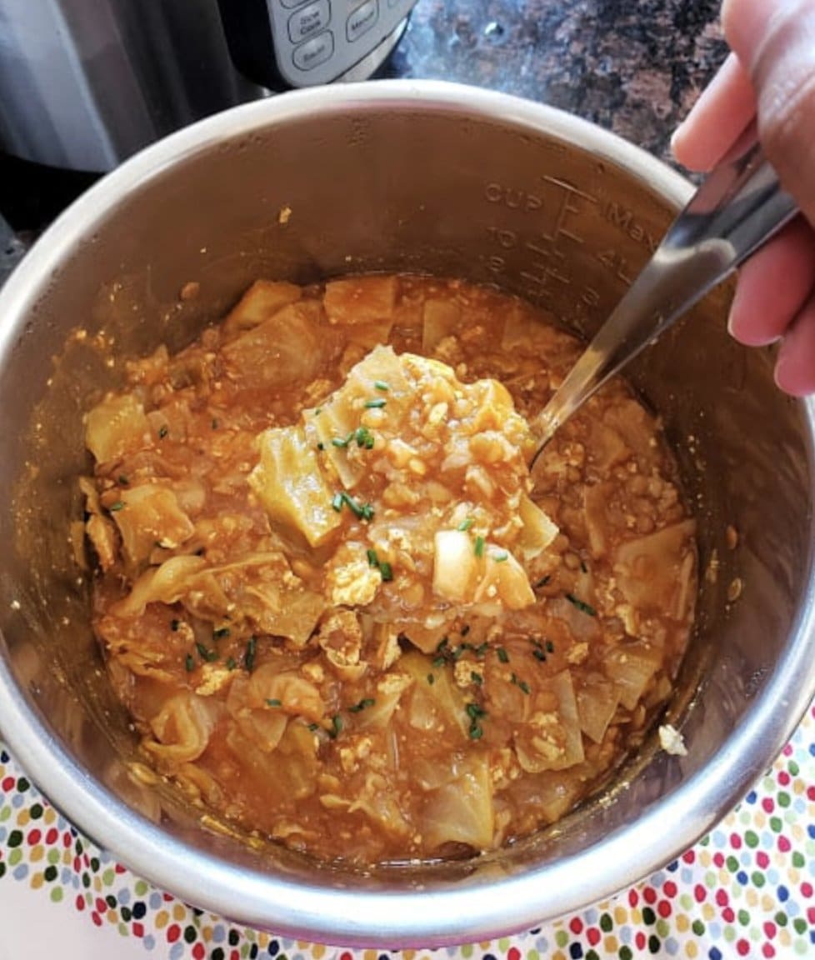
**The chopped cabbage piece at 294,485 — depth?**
Approximately 42.5 cm.

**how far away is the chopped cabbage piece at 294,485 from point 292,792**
approx 8.7 cm

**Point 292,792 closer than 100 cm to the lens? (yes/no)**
Yes.

